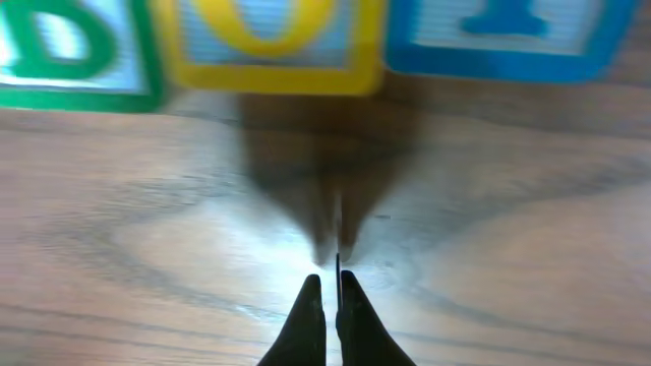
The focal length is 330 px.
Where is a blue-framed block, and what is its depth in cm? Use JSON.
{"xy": [509, 36], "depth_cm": 4.2}
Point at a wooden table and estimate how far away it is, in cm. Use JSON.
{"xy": [529, 234], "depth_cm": 9.6}
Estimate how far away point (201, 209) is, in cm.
9.7
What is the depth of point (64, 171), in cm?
9.2
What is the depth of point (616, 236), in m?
0.094
